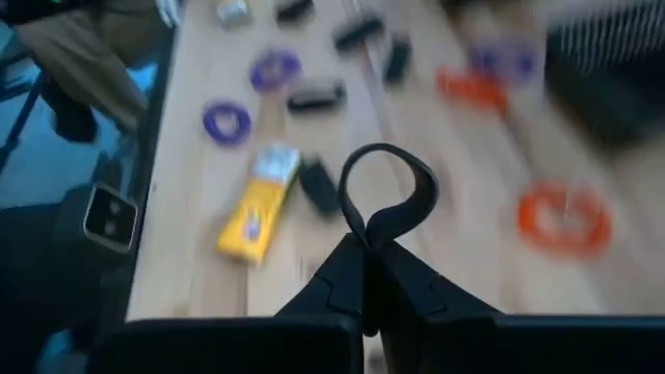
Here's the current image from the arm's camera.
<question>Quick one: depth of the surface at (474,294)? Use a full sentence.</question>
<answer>In this image, the depth of the surface at (474,294) is roughly 217 mm.</answer>
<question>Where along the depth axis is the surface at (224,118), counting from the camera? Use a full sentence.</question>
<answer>From where the picture was taken, the surface at (224,118) is about 335 mm away.</answer>
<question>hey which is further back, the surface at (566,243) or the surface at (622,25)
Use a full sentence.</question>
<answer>Of the pair the surface at (566,243) and the surface at (622,25), the one farther out is the surface at (622,25).</answer>
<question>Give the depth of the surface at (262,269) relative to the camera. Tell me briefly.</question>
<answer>The scene depth at the surface at (262,269) is 249 mm.</answer>
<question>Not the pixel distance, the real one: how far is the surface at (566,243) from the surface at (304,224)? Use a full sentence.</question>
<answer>A straight line from the surface at (566,243) to the surface at (304,224) would be 183 mm long.</answer>
